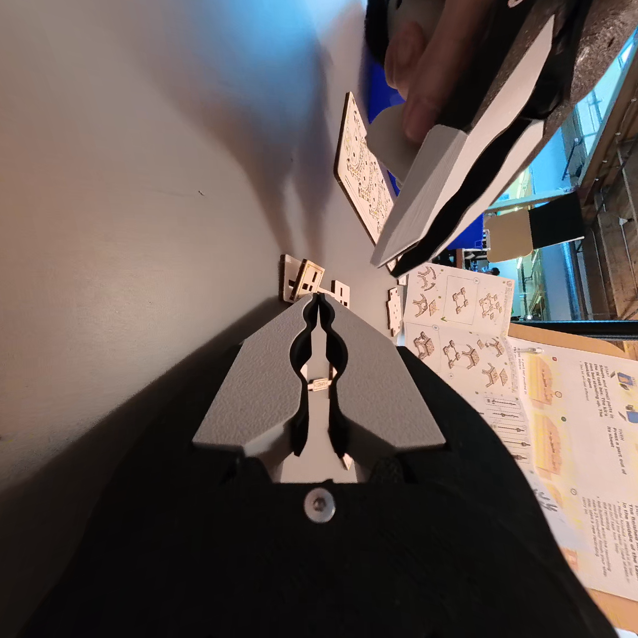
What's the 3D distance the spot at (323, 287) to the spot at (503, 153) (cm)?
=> around 12.1 cm
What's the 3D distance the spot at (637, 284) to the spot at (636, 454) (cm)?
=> around 656.2 cm
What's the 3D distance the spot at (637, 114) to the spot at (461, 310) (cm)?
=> around 709.5 cm
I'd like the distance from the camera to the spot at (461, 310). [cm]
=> around 39.7 cm
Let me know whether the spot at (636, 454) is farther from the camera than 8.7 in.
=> yes
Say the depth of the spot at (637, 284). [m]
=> around 4.546 m
